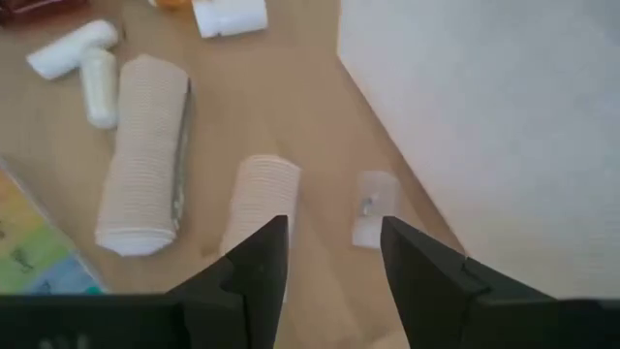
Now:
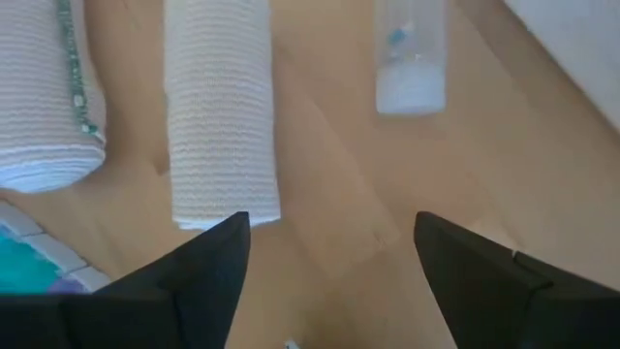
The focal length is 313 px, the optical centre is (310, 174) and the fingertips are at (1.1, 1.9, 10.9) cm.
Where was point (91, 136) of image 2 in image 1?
[174, 226]
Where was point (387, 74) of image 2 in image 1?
[359, 222]
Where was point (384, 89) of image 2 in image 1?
[357, 231]
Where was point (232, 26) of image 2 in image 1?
[280, 181]
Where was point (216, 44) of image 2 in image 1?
[269, 188]
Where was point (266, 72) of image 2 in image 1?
[292, 209]
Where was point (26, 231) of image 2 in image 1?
[99, 282]
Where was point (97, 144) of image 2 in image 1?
[173, 231]
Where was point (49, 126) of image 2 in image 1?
[155, 217]
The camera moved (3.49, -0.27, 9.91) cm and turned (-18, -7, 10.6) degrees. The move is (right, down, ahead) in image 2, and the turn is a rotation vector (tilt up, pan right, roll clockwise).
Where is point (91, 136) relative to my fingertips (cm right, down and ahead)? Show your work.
Match in image 1: (174, 226)
Lens distortion: small
Corrected for the turn = (174, 226) rotated by (18, 7, -10.6) degrees = (221, 147)
Shift in x = 221 - 91 = 130 px
Pixels from centre = 221 - 310 = -89 px
Depth = (focal length * move right - pixels from centre * move ahead) / shift = (313 * 3.49 - (-89) * 9.91) / 130 = (1092.37 - (-881.99)) / 130 = 1974.36 / 130 = 15.2 cm
Right of the camera = (x - centre x) * depth / focal length = (91 - 310) * 15.2 / 313 = -10.6 cm
Down from the camera = (y - centre y) * depth / focal length = (136 - 174) * 15.2 / 313 = -1.8 cm
Offset = (right, down, depth) - fingertips = (-10.6, -1.8, 15.2) - (1.1, 1.9, 10.9) = (-11.7, -3.7, 4.3) cm
If I closed now, would that point be between the fingertips? no
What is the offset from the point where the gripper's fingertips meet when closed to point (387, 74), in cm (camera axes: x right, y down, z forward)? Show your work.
Match in image 1: (359, 222)
Lens distortion: small
Corrected for the turn = (359, 222) rotated by (18, 7, -10.6) degrees = (399, 109)
Shift in y = 109 - 74 = 35 px
Pixels from centre = 109 - 174 = -65 px
Depth = (focal length * move down - pixels from centre * move ahead) / shift = (313 * (-0.27) - (-65) * 9.91) / 35 = (-84.51 - (-644.15)) / 35 = 559.64 / 35 = 16.0 cm
Right of the camera = (x - centre x) * depth / focal length = (387 - 310) * 16.0 / 313 = 3.9 cm
Down from the camera = (y - centre y) * depth / focal length = (74 - 174) * 16.0 / 313 = -5.1 cm
Offset = (right, down, depth) - fingertips = (3.9, -5.1, 16.0) - (1.1, 1.9, 10.9) = (2.8, -7.0, 5.1) cm
If I closed now, would that point be between the fingertips? no
